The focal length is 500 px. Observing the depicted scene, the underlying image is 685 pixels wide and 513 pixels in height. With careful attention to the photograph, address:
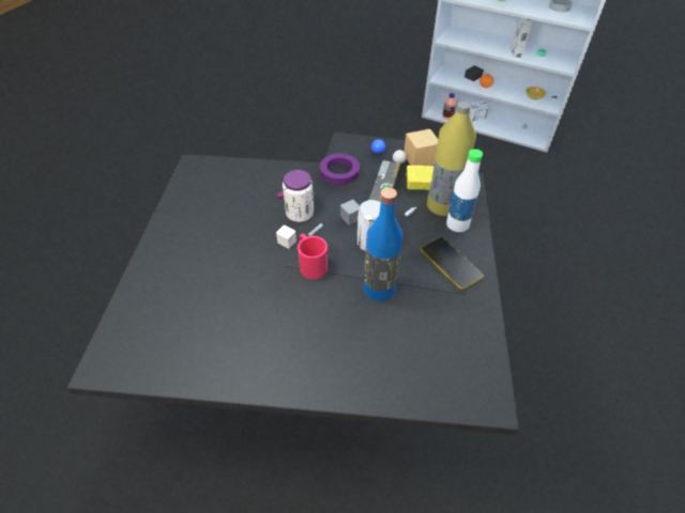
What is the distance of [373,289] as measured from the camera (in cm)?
113.2

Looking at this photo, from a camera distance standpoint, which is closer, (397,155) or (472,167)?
(472,167)

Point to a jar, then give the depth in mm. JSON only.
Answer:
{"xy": [298, 196], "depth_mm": 1255}

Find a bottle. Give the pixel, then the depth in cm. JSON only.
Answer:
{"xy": [383, 250], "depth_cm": 102.6}

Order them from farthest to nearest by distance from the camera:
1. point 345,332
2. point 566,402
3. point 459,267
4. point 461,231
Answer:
point 566,402 → point 461,231 → point 459,267 → point 345,332

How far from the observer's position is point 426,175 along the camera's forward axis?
1.40 metres

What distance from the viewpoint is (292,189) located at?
1.24 meters

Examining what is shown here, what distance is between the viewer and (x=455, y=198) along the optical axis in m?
1.24

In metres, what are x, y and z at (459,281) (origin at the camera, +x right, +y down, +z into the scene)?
(0.279, 0.060, 1.188)

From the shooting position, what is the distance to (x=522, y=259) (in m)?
2.07

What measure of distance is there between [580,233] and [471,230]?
1.10 metres

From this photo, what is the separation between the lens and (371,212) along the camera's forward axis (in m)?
1.18

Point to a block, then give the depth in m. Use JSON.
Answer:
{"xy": [286, 236], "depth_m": 1.242}

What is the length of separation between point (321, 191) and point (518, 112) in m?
1.75

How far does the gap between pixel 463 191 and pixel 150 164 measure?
1.80 metres

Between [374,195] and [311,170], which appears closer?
[374,195]

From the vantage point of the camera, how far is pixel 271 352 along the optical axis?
1.07m

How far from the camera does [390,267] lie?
3.516 ft

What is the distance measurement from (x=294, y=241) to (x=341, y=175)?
0.27 m

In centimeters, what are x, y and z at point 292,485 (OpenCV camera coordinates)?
(-14.8, 68.2, 148.1)
